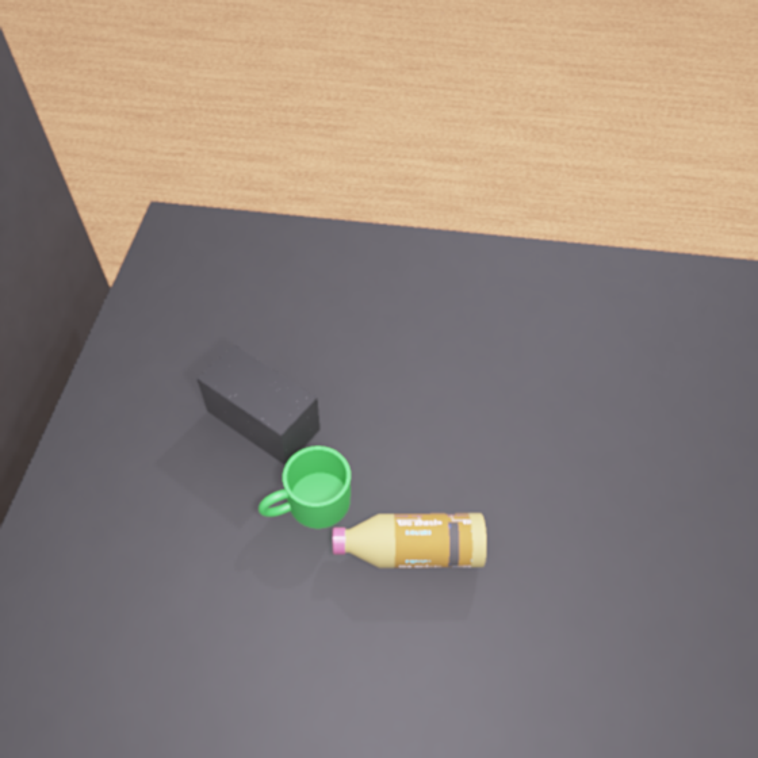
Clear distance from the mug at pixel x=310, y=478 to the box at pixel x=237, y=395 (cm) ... 2.5
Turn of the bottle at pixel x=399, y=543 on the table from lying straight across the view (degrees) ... 1
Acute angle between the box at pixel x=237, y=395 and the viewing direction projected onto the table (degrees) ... 55
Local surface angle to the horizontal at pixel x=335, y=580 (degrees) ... 0
